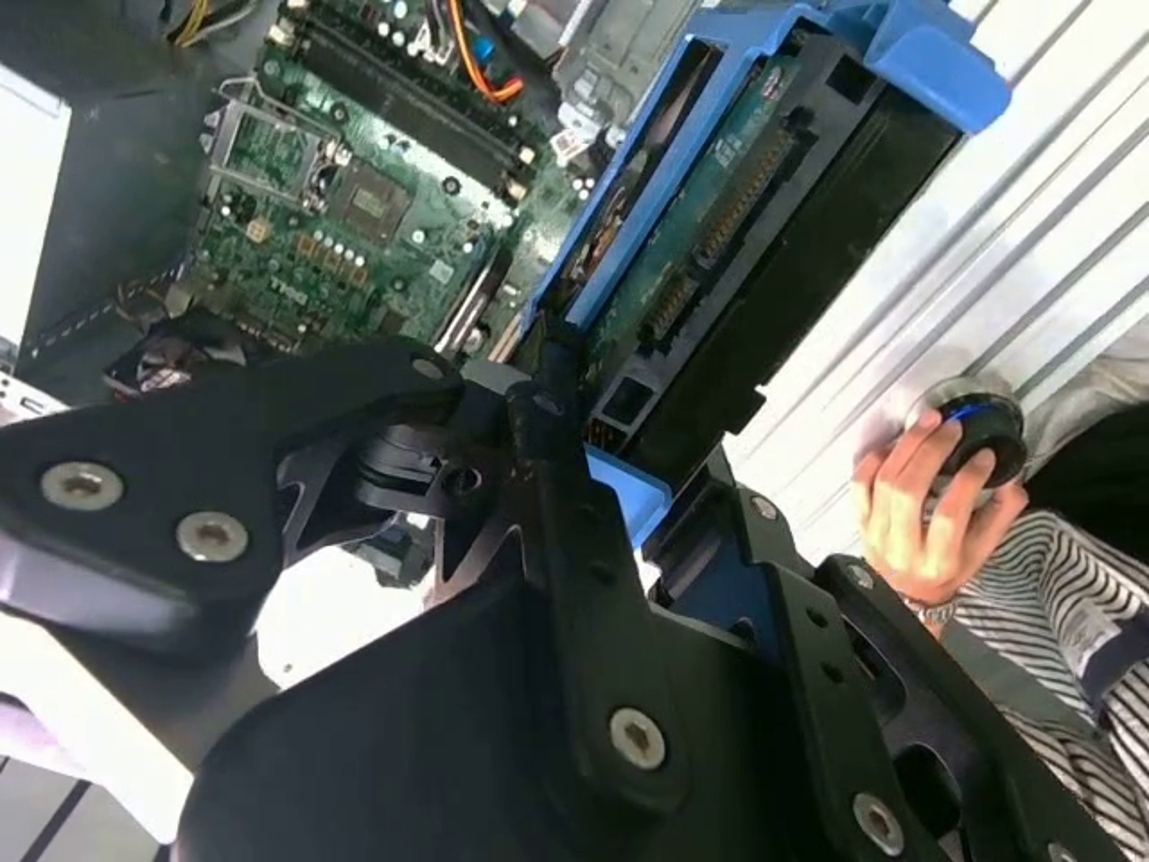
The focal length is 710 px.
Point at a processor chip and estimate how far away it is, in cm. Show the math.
Pixel: (368, 202)
Opposite edges: (338, 184), (399, 221)
Span in the image = sqrt((399 - 338)^2 + (221 - 184)^2) = 71 px
True span: about 4.3 cm
Depth = focal length * true span / span in the image = 710 * 4.3 / 71 = 43.0 cm
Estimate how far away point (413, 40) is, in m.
0.38
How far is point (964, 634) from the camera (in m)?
0.85
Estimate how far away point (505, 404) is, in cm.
12.0
